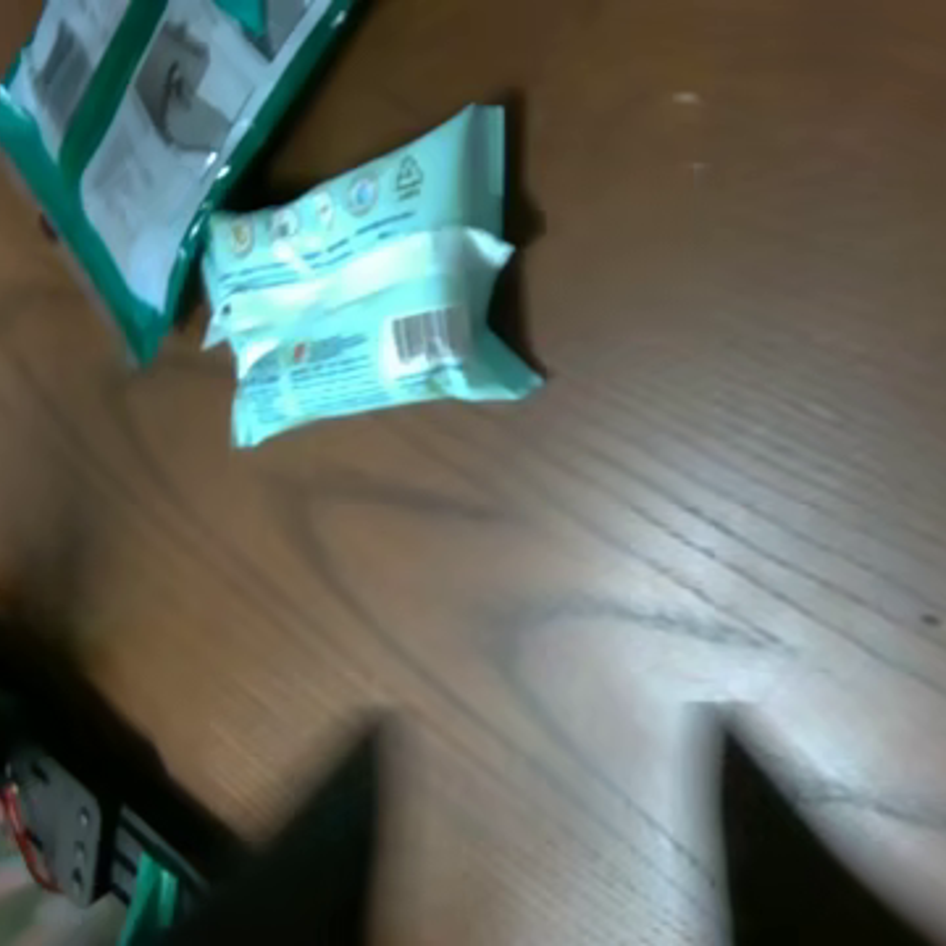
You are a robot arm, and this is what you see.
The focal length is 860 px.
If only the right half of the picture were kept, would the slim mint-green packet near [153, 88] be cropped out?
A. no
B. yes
B. yes
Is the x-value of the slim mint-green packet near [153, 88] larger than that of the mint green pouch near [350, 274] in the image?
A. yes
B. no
B. no
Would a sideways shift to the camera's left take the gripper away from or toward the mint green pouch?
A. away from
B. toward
B. toward
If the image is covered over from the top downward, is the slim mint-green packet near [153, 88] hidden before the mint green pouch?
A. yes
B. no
A. yes
